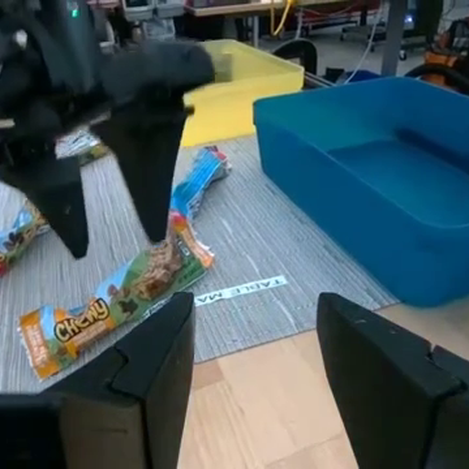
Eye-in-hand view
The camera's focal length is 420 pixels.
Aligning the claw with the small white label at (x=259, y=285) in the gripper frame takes 0.02 m right and 0.08 m down.
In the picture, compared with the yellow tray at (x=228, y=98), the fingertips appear lower.
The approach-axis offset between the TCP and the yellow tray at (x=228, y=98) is 0.42 m.
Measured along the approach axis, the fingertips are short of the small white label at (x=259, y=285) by 0.17 m.
